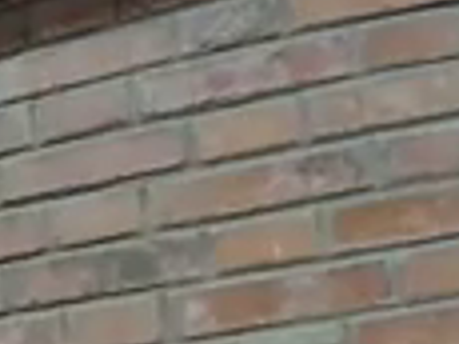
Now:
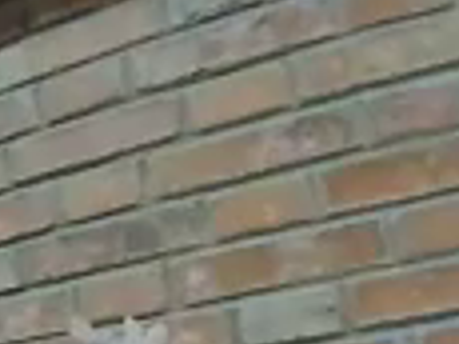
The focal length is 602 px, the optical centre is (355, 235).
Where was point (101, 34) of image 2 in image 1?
[106, 54]
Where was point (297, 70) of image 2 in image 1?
[310, 106]
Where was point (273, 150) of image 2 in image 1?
[282, 184]
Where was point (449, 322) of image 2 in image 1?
out of view
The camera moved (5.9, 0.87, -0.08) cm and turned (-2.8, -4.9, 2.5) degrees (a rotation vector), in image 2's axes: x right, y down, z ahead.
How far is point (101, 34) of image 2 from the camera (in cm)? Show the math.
Match in image 1: (106, 54)
Lens distortion: too large to triangulate
Depth ≈ 63.6 cm
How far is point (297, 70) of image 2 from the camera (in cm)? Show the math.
Match in image 1: (310, 106)
Lens distortion: small
With the camera's turn undone = (310, 106) rotated by (2.8, 4.9, -2.5) degrees = (355, 76)
Parallax in x = 355 - 297 = 58 px
Pixels from centre = 355 - 355 = 0 px
Depth = (focal length * move right - pixels from centre * move ahead) / parallax = (602 * 5.9 - 0 * (-0.08)) / 58 = (3551.8 - 0) / 58 = 3551.8 / 58 = 61.2 cm
